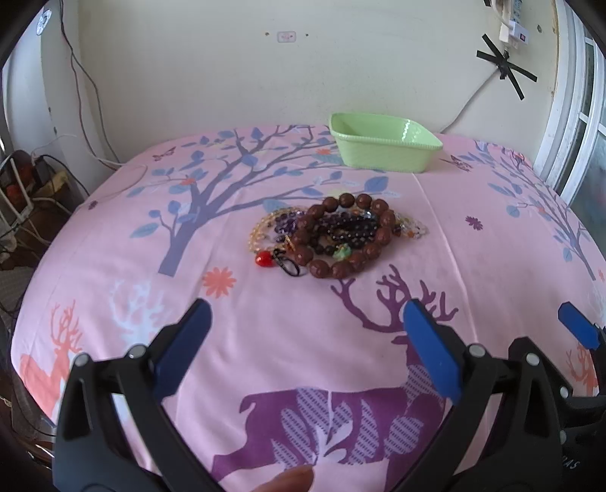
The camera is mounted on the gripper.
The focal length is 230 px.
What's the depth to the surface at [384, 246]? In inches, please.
8.5 in.
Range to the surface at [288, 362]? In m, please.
0.145 m.
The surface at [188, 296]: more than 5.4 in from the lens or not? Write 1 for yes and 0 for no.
1
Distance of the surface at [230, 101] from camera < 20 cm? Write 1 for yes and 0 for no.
0
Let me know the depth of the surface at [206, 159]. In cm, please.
37.8 cm.
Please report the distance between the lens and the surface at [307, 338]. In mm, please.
157 mm.
